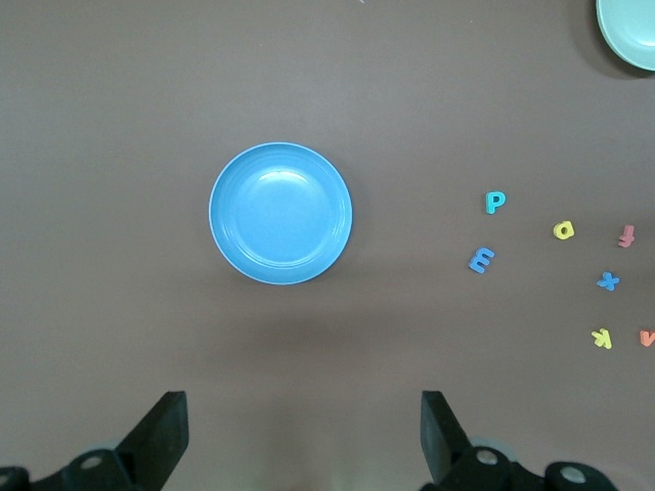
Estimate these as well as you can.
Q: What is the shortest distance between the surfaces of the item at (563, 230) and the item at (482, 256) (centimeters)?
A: About 9cm
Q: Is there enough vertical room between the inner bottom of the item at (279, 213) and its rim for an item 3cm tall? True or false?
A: False
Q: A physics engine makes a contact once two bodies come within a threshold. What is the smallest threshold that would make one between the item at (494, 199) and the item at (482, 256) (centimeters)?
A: About 5cm
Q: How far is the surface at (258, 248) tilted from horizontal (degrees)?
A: About 4°
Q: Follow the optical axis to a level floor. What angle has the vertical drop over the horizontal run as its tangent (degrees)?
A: About 80°
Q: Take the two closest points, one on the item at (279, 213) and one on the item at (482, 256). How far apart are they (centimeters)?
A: About 19cm
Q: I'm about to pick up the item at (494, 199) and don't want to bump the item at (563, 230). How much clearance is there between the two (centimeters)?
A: About 9cm
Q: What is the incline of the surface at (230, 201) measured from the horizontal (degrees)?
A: About 25°
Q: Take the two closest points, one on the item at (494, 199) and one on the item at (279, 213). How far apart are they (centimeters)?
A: About 20cm
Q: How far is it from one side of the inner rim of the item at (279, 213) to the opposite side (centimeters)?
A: About 19cm
